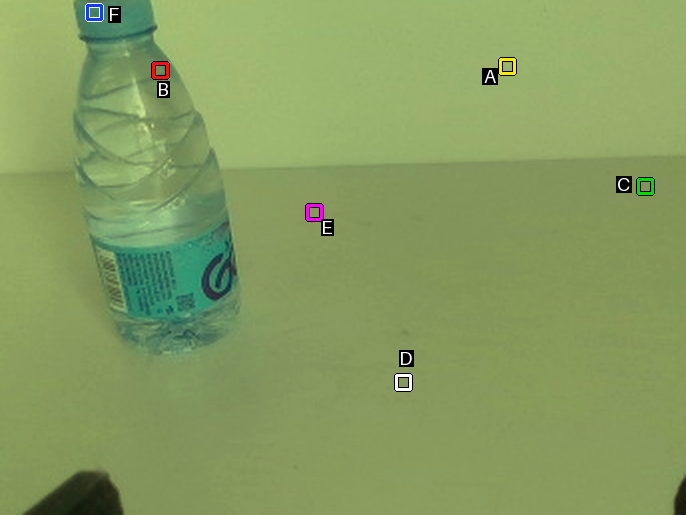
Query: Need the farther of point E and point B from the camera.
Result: point E
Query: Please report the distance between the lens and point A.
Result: 60.2cm
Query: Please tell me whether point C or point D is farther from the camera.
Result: point C
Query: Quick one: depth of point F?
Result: 36.2cm
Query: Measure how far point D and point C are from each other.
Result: 27.5cm
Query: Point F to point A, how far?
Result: 31.9cm
